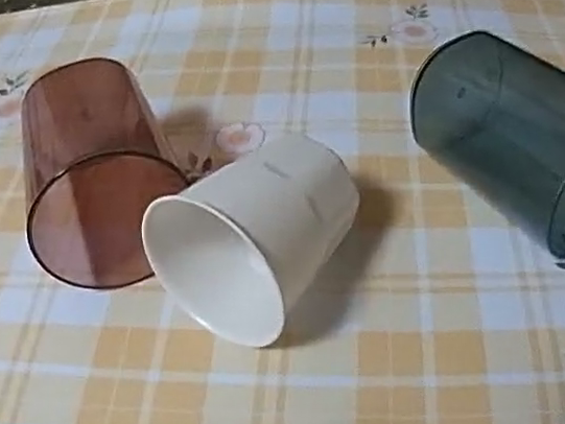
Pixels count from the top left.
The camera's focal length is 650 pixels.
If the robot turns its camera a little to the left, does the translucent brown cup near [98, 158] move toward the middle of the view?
yes
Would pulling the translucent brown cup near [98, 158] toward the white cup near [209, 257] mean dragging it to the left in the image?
no
